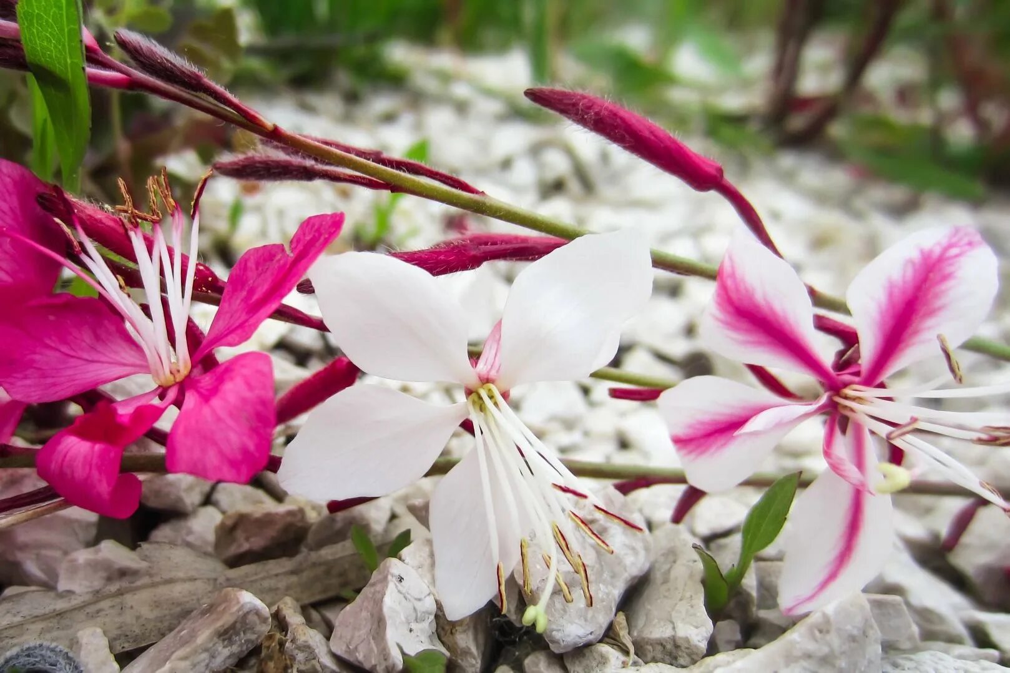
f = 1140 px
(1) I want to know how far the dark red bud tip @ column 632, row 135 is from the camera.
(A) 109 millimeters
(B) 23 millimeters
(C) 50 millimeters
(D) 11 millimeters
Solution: (A) 109 millimeters
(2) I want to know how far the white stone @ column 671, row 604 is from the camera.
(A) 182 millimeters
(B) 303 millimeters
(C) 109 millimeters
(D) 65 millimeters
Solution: (C) 109 millimeters
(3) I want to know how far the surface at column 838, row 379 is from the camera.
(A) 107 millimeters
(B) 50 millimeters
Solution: (A) 107 millimeters
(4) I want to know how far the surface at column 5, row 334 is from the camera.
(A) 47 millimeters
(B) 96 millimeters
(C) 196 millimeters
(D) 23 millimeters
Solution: (B) 96 millimeters
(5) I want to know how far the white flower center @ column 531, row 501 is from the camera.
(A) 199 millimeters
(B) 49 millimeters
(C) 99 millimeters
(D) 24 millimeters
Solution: (C) 99 millimeters
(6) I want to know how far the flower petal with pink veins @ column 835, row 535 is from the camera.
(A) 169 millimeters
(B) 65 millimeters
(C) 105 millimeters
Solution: (C) 105 millimeters
